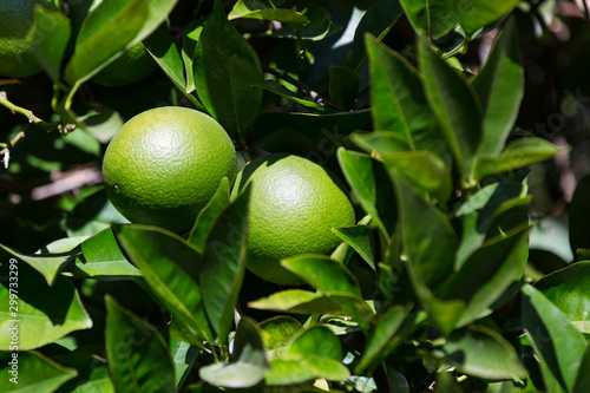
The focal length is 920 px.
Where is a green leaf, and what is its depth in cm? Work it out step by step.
Location: (224, 264)
Edges: (218, 340), (248, 185)
Size in pixels = √((248 − 218)² + (340 − 185)²) = 158 px
True size ≈ 7.5 cm
Distance from the camera = focal length × true size / size in pixels = 920 × 7.5 / 158 = 43.7 cm
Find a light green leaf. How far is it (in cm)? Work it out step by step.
Location: (136, 353)
Edges: (105, 299), (158, 391)
Size in pixels = √((158 − 105)² + (391 − 299)²) = 106 px
True size ≈ 5.2 cm
Distance from the camera = focal length × true size / size in pixels = 920 × 5.2 / 106 = 45.1 cm
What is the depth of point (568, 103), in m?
0.78
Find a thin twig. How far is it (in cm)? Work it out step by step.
Location: (299, 85)
Edges: (262, 65), (335, 106)
Size in pixels = √((335 − 262)² + (106 − 65)²) = 84 px
True size ≈ 5.3 cm
Distance from the camera = focal length × true size / size in pixels = 920 × 5.3 / 84 = 58.0 cm
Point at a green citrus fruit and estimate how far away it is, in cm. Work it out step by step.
Location: (166, 165)
Edges: (111, 200), (224, 131)
Size in pixels = √((224 − 111)² + (200 − 131)²) = 132 px
True size ≈ 7.3 cm
Distance from the camera = focal length × true size / size in pixels = 920 × 7.3 / 132 = 50.9 cm
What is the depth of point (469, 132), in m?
0.43
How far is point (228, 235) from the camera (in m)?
0.44
